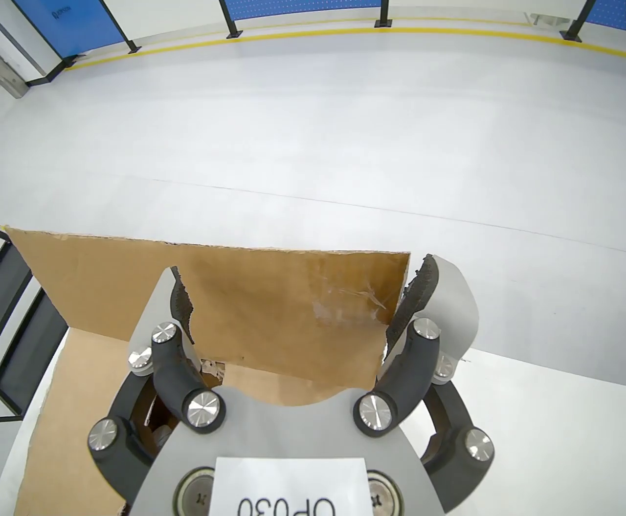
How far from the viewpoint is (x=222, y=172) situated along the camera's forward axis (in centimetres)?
140.1

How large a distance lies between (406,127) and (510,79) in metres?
0.832

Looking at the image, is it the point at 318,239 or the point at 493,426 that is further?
the point at 318,239

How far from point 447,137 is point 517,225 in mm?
597

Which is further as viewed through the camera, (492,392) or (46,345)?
(46,345)

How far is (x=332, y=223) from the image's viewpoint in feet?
3.662

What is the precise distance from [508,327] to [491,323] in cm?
6.3

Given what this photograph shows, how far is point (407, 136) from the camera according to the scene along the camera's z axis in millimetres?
1262

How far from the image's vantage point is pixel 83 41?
2486mm

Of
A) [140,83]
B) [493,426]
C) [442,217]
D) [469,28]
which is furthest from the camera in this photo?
[140,83]

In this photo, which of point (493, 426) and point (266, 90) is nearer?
point (493, 426)

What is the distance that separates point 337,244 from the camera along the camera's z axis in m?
1.064

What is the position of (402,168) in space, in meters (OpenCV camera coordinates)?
(0.556, -0.445, 1.180)

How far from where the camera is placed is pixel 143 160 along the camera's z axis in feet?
5.276

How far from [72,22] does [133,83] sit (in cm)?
138.3

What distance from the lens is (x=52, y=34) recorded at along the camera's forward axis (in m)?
2.416

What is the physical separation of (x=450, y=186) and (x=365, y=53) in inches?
52.04

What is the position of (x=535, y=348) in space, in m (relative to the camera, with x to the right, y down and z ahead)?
(0.878, 0.342, 0.766)

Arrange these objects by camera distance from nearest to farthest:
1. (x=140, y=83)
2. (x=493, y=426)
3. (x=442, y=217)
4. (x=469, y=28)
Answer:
(x=493, y=426) → (x=442, y=217) → (x=469, y=28) → (x=140, y=83)

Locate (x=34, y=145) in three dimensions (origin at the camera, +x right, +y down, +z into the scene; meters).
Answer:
(-2.396, -1.015, 2.025)

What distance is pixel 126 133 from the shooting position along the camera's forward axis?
5.869 ft

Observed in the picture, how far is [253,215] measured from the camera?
48.31 inches

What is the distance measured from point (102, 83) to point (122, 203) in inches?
73.07
